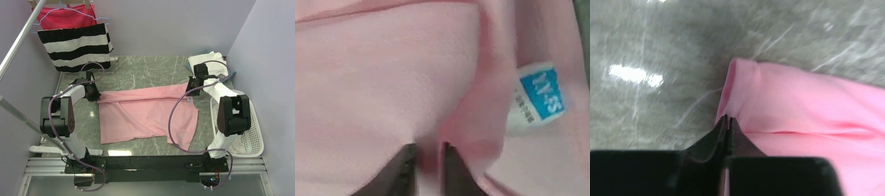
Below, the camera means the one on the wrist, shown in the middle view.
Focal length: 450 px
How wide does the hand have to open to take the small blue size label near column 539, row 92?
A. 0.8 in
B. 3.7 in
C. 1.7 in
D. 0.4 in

A. 0.8 in

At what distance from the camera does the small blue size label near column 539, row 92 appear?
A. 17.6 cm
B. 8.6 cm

A. 17.6 cm

